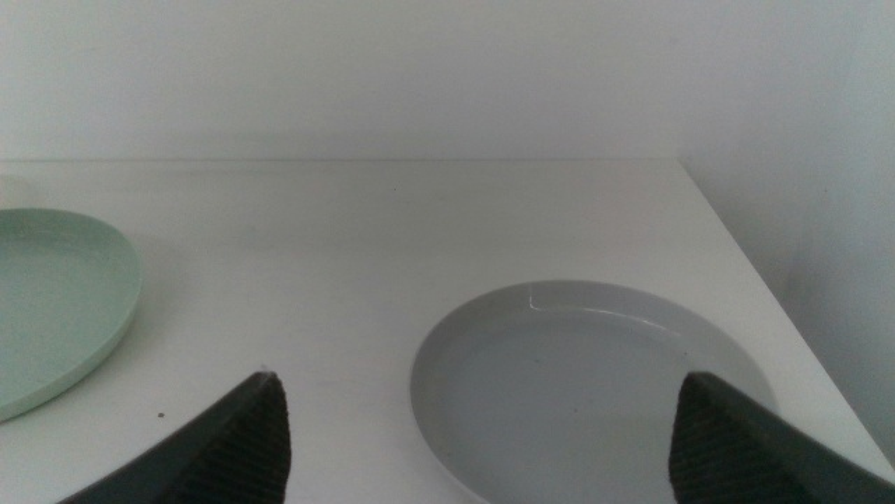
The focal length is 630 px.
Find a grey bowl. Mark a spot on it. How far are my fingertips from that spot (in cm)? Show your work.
Where the fingertips would meet: at (477, 426), depth ≈ 11.9 cm
Grey bowl: at (602, 385), depth ≈ 35.1 cm
Ahead = object depth - fingertip depth = 35.1 - 11.9 = 23.2 cm
Right of the fingertips ≈ 8.4 cm
Down from the fingertips ≈ 4.0 cm
Distance = √(ahead² + right² + down²) = √(23.2² + 8.4² + 4.0²) = 25.0 cm
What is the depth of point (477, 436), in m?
0.32
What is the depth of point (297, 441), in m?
0.32
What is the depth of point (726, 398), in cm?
10.3
